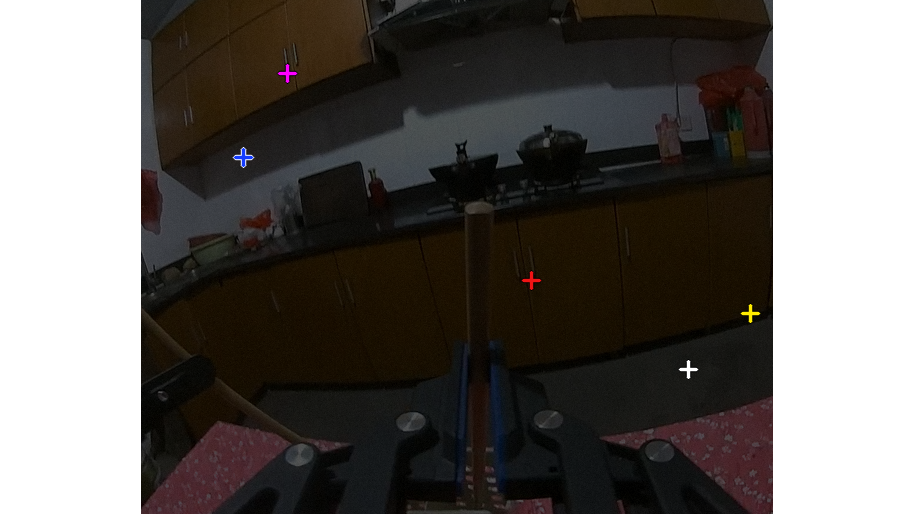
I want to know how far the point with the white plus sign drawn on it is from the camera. 4.0 feet.
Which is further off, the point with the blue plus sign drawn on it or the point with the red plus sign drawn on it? The point with the blue plus sign drawn on it.
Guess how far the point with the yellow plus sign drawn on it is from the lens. 4.2 feet.
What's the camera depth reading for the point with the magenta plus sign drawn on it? 4.7 feet.
